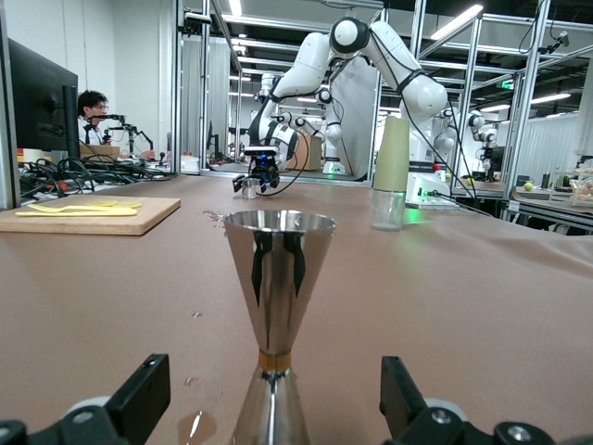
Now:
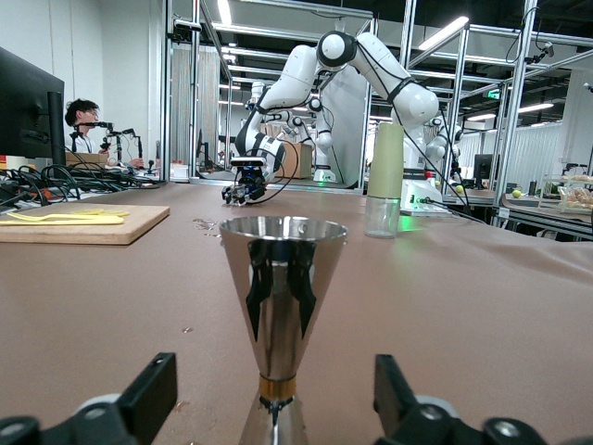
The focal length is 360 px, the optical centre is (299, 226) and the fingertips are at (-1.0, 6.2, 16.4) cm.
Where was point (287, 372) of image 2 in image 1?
[283, 347]
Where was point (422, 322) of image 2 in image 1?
[422, 312]
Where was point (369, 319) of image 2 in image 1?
[371, 309]
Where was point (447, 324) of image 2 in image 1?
[446, 315]
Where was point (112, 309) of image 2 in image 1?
[127, 295]
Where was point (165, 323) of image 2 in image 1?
[176, 308]
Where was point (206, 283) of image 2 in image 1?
[214, 272]
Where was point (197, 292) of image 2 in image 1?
[206, 280]
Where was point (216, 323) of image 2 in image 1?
[223, 308]
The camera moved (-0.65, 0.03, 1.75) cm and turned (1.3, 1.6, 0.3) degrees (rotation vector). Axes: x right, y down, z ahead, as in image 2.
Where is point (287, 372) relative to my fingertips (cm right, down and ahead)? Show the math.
Match in image 1: (283, 347)
Lens distortion: small
With the camera's turn undone = (283, 347) rotated by (-1.3, -1.6, -0.3) degrees = (273, 356)
Shift in y = 356 - 372 = -16 px
Pixels from centre = 356 - 226 = 130 px
Depth = (focal length × move down - pixels from centre × move ahead) / shift = (360 × 0.03 - 130 × 1.75) / (-16) = (10.8 - 227.5) / (-16) = -216.7 / (-16) = 13.5 cm
Right of the camera = (x - centre x) × depth / focal length = (287 - 299) × 13.5 / 360 = -0.5 cm
Down from the camera = (y - centre y) × depth / focal length = (372 - 226) × 13.5 / 360 = 5.5 cm
Offset = (right, down, depth) - fingertips = (-0.5, 5.5, 13.5) - (-1.0, 6.2, 16.4) = (0.5, -0.7, -2.9) cm
Between the fingers? maybe
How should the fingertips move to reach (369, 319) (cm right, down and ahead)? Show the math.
Match in image 1: (371, 309)
Lens distortion: small, but there's too little parallax to triangulate reliably
Estimated depth ≈ 33.7 cm
Right of the camera = (x - centre x) × depth / focal length = (369 - 299) × 33.7 / 360 = 6.6 cm
Down from the camera = (y - centre y) × depth / focal length = (319 - 226) × 33.7 / 360 = 8.7 cm
Offset = (right, down, depth) - fingertips = (6.6, 8.7, 33.7) - (-1.0, 6.2, 16.4) = (7.6, 2.5, 17.3) cm
Between the fingers? no
